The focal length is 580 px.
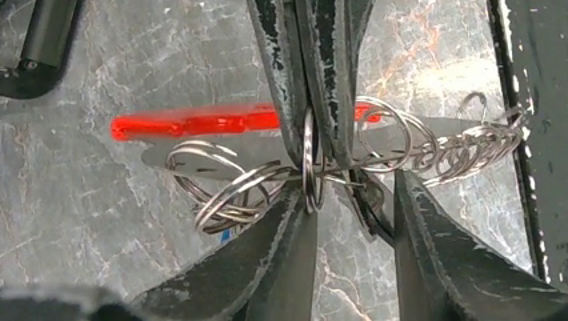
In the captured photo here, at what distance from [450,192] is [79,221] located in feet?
0.790

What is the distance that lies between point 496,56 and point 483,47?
0.013m

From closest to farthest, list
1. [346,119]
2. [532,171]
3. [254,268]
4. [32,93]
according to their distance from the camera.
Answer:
[254,268]
[346,119]
[532,171]
[32,93]

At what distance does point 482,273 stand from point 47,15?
1.203 ft

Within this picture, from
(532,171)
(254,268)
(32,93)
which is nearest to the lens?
(254,268)

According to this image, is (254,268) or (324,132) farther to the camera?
(324,132)

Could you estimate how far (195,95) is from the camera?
393 mm

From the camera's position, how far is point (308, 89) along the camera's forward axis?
0.374 feet

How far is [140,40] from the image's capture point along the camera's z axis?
39.9 centimetres

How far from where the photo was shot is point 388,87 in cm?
37.8

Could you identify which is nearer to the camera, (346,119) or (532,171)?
(346,119)

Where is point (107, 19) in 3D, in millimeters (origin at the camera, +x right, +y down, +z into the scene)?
(-118, -97, 403)

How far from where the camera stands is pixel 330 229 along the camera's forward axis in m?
0.377

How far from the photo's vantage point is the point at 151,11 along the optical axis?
0.400 m

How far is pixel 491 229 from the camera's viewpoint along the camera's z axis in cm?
36.5

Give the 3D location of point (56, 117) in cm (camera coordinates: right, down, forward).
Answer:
(-14.9, -2.9, 40.2)

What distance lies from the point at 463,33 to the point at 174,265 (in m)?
0.244

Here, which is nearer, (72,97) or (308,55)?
(308,55)

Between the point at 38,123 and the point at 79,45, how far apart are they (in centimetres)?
5.8

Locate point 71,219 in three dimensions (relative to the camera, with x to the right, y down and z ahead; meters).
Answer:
(-0.135, 0.037, 0.397)

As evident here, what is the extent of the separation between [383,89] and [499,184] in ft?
0.323

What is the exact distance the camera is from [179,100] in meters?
0.393

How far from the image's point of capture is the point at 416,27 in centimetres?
37.8
